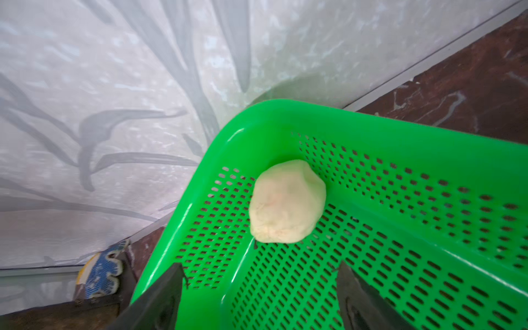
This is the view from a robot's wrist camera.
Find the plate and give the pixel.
I don't see any plate in this image.
